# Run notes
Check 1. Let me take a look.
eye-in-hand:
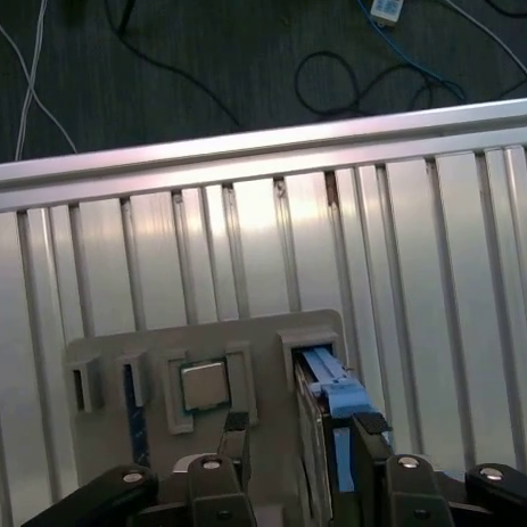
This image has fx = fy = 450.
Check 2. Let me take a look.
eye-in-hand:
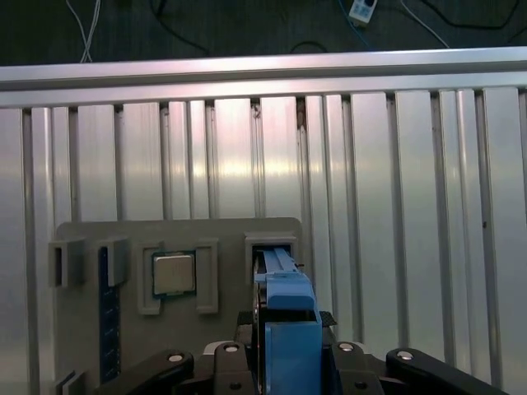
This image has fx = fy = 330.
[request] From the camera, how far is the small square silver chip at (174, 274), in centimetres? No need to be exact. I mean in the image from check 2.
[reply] Roughly 26 cm
